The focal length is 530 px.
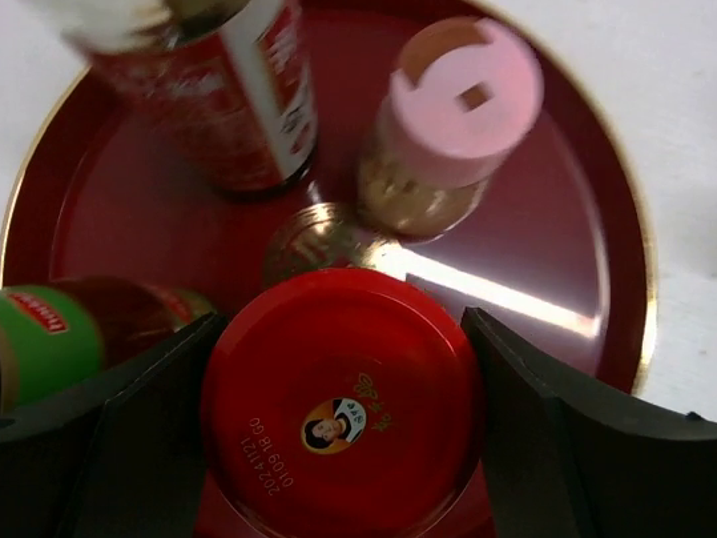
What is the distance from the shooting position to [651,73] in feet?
0.92

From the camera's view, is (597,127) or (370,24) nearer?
(597,127)

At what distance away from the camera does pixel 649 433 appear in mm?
61

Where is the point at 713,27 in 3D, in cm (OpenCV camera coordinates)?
(20.0, -13.6, 28.5)

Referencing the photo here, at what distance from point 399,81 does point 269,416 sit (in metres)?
0.11

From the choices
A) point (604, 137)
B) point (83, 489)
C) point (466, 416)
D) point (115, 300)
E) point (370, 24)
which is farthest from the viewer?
point (370, 24)

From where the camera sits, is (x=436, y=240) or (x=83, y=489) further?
(x=436, y=240)

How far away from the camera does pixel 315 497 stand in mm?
106

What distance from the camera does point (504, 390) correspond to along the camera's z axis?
0.357 ft

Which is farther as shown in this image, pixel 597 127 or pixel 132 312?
pixel 597 127

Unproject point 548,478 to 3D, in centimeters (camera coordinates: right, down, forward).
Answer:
(3.1, 3.4, 8.4)

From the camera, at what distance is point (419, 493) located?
0.348 ft

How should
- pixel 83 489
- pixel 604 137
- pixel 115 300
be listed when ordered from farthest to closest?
pixel 604 137 > pixel 115 300 > pixel 83 489

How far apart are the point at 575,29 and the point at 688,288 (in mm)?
152

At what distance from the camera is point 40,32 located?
27.1 centimetres

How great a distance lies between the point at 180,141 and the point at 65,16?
0.220ft

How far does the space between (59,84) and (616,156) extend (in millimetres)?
285

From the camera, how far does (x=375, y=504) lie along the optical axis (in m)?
0.11

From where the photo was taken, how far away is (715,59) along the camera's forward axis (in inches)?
11.16

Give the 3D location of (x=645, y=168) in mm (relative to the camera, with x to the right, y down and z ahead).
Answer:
(154, -54, 276)

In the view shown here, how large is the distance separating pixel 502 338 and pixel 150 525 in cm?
8.0

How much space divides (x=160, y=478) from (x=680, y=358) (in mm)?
263

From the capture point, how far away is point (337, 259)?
261 millimetres
